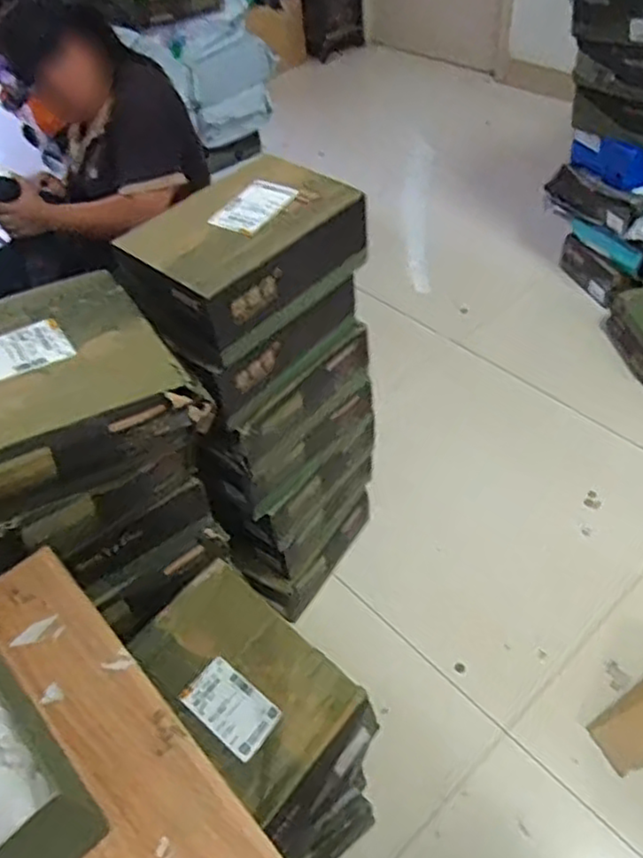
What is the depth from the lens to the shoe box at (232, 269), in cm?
101.2
